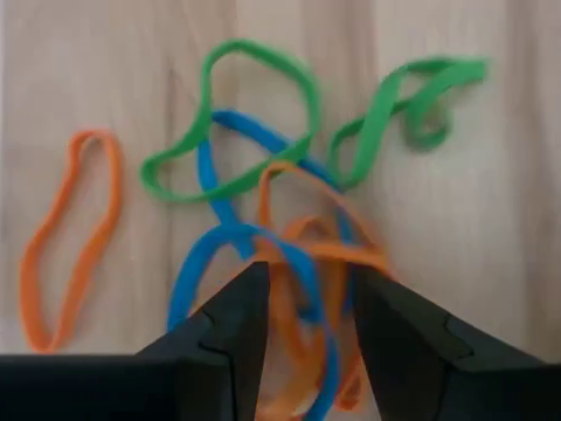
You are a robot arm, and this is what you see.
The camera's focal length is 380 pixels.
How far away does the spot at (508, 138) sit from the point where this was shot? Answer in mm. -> Roughly 115mm from the viewpoint.
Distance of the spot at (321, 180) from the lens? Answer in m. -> Looks like 0.120m.
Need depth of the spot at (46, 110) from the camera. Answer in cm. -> The camera is 14.0cm from the spot at (46, 110).
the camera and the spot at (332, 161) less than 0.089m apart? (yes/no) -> No.
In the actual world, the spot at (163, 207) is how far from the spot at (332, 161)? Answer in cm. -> The distance is about 6.0cm.
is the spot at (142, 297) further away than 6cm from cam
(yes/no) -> Yes.
